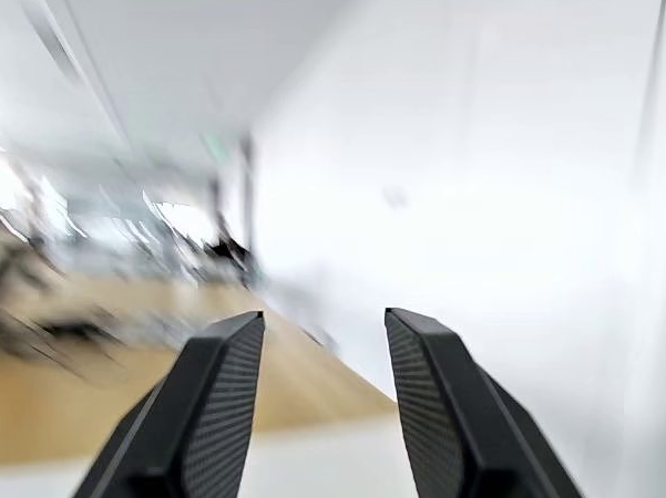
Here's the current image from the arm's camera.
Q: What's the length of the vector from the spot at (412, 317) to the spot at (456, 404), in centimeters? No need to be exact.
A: Around 3 cm, point to point.
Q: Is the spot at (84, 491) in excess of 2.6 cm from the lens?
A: Yep
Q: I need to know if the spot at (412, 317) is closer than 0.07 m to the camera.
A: Nope
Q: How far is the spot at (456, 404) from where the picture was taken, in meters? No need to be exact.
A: Roughly 0.06 m from the viewpoint.
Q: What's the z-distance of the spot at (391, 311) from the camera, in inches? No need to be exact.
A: 4 in or so.
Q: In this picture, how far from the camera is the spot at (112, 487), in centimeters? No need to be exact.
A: The spot at (112, 487) sits about 5 cm away.
